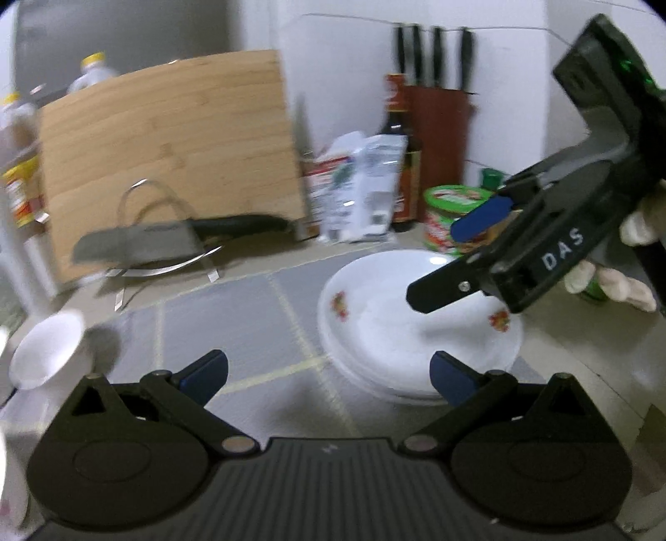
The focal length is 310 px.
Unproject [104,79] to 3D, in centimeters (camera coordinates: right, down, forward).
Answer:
(-33.0, -29.2, 29.0)

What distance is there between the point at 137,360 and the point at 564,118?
0.646 metres

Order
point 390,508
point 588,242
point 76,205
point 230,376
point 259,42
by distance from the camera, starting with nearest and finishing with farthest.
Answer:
point 390,508
point 588,242
point 230,376
point 76,205
point 259,42

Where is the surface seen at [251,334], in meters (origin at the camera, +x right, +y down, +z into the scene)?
(-0.079, 0.057, 0.303)

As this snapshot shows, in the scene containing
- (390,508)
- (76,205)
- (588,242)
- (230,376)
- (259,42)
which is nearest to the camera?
(390,508)

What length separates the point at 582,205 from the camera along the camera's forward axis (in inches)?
3.42

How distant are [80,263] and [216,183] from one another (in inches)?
8.26

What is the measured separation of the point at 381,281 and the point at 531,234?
0.221 meters

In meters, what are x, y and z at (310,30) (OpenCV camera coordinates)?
(-0.031, -0.382, 0.365)

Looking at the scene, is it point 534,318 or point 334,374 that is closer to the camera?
point 334,374

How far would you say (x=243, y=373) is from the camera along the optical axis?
26.2cm

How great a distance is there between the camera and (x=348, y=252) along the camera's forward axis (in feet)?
1.399

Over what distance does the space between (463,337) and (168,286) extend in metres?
0.362

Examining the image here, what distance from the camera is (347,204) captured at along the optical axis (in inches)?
16.61

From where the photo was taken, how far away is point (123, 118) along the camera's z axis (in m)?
0.288

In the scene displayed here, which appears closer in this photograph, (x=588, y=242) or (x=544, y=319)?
(x=588, y=242)

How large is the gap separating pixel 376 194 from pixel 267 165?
15.4cm

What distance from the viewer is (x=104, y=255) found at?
0.312m

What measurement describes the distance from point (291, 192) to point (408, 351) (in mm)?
256

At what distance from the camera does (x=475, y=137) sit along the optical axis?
456mm

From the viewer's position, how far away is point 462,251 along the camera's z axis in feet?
1.299

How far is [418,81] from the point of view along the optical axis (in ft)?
1.436

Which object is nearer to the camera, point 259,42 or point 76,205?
point 76,205
